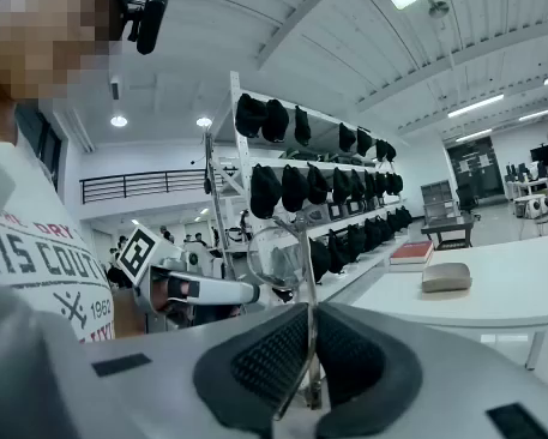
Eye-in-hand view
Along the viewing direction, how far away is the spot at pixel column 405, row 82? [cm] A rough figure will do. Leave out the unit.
180

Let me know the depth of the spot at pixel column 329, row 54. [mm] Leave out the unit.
1559

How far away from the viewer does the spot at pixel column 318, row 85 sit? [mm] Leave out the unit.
2119

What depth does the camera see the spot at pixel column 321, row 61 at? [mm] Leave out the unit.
1675

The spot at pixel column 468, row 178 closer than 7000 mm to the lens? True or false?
true

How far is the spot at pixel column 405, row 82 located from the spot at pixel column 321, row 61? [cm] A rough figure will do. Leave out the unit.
140

